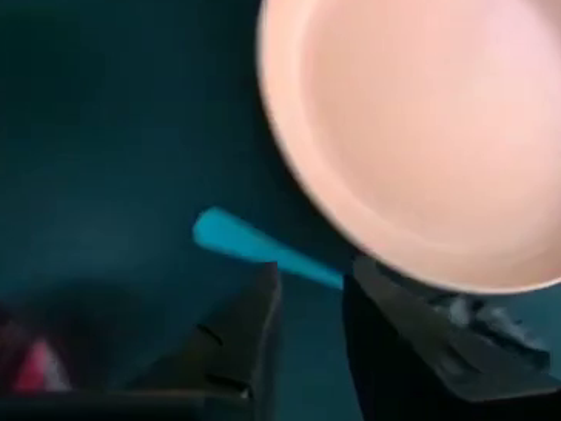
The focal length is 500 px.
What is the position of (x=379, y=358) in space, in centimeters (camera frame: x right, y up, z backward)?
(1.6, -2.4, -8.1)

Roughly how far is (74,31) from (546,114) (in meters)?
0.283

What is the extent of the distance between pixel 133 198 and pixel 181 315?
0.067m

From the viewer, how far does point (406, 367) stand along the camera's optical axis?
7.1cm

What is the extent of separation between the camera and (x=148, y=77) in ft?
0.906

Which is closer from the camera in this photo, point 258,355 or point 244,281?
point 258,355

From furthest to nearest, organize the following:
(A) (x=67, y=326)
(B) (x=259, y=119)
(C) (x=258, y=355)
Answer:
(B) (x=259, y=119) > (A) (x=67, y=326) > (C) (x=258, y=355)

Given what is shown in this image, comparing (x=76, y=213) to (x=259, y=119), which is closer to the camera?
(x=76, y=213)

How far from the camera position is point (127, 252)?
0.263 metres

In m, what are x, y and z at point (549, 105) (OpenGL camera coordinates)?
(0.167, 0.065, -0.312)

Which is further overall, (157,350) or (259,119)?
(259,119)

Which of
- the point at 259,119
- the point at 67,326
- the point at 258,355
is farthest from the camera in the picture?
the point at 259,119

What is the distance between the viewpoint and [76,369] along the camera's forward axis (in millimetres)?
251

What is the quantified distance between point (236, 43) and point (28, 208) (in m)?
0.144

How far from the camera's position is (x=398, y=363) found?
0.074 m

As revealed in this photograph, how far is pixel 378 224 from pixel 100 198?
14.8 centimetres

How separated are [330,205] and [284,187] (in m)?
0.037

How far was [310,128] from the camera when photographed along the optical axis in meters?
0.274

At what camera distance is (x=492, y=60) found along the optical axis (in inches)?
12.23

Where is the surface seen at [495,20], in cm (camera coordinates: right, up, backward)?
(13.5, 11.9, -31.5)

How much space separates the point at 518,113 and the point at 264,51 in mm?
166

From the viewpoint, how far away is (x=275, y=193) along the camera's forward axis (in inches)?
11.03

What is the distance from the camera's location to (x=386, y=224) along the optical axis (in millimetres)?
273
